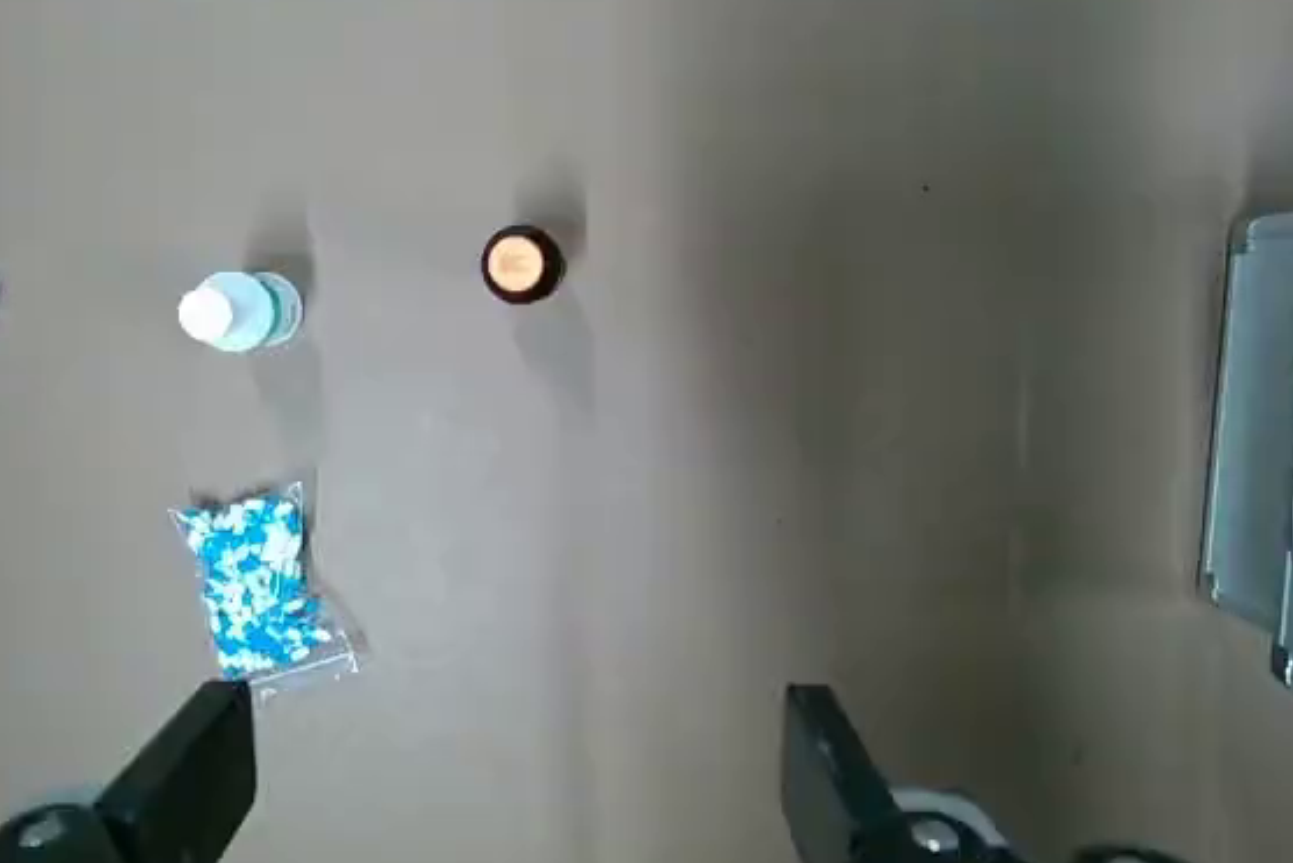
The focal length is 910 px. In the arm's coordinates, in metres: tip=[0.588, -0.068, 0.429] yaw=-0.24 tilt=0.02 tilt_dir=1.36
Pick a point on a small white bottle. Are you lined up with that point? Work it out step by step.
Small white bottle: at (238, 312)
Spot straight below the gripper: (570, 413)
Offset right in the image ≈ -0.182 m
Offset up in the image ≈ 0.066 m
Image right, in the arm's axes = (cos(yaw), sin(yaw)) = (cos(-0.24), sin(-0.24)) = (0.971, -0.238)
Image up, in the arm's axes = (-sin(yaw), cos(yaw)) = (0.238, 0.971)
Move = offset right × image right + offset up × image up = -0.182 × (0.971, -0.238) + 0.066 × (0.238, 0.971) = (-0.161, 0.107) m
New position = tip + move = (0.588, -0.068) + (-0.161, 0.107) = (0.427, 0.039) m
Distance to move = √((-0.161)² + 0.107²) = 0.193 m
Lined up (within 0.02 m)? 0.193 ≥ 0.02, so no
